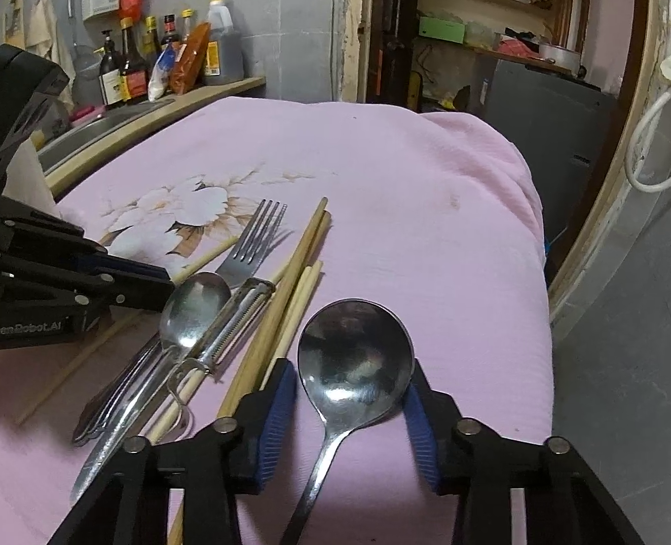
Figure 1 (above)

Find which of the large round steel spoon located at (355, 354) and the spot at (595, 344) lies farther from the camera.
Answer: The spot at (595, 344)
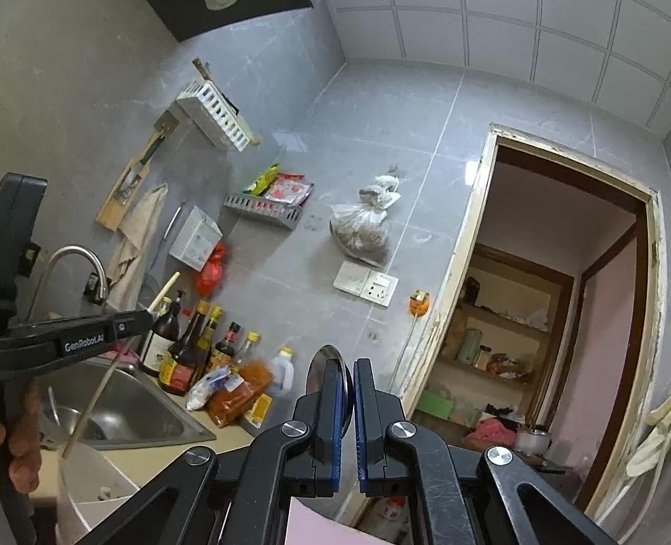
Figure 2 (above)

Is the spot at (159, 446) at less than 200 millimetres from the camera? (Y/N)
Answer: N
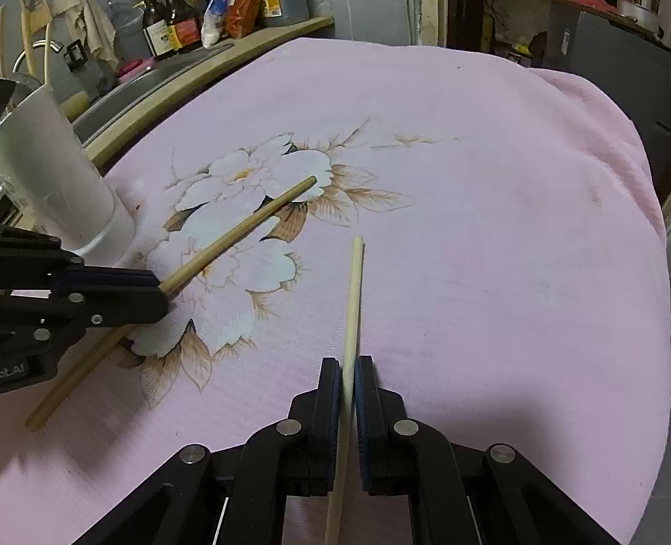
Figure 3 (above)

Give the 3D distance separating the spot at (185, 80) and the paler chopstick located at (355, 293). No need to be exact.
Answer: 476 millimetres
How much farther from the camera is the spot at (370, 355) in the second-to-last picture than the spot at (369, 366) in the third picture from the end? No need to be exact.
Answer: 703 millimetres
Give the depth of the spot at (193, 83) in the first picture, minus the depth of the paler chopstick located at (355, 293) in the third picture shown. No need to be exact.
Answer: 486 millimetres
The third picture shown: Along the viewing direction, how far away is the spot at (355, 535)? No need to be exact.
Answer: 82 millimetres
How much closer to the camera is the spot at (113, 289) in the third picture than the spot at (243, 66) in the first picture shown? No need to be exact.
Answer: 532 millimetres
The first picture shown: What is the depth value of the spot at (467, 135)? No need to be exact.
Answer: 299 millimetres
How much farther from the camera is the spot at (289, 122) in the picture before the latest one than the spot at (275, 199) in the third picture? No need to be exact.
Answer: 984 millimetres
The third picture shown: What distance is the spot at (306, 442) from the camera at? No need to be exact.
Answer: 76 millimetres
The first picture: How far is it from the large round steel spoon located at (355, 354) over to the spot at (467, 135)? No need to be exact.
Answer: 298 millimetres
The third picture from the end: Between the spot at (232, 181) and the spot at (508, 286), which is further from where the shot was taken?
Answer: The spot at (232, 181)
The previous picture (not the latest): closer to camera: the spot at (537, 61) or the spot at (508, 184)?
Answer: The spot at (537, 61)
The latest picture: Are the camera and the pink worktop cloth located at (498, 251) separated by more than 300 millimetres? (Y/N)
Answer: N
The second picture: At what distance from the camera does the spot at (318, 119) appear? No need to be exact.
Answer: 1198 millimetres
